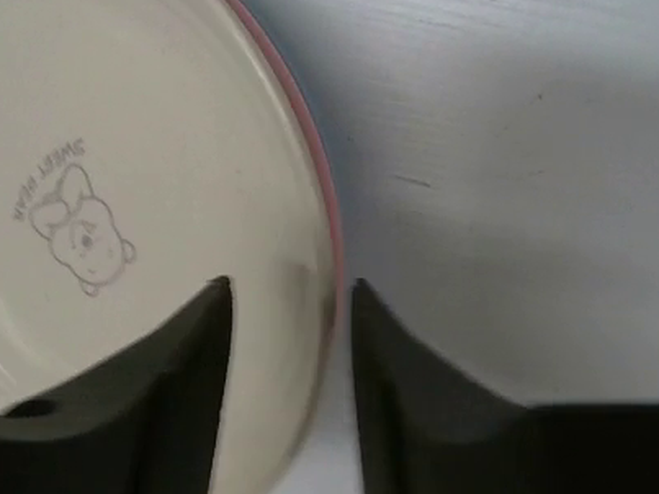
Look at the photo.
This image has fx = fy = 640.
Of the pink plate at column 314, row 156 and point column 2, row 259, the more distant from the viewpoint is point column 2, row 259.
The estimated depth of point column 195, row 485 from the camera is eleven centimetres.
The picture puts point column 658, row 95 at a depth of seventeen centimetres.
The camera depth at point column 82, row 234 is twenty-one centimetres.
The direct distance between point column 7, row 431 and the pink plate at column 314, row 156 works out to twelve centimetres.
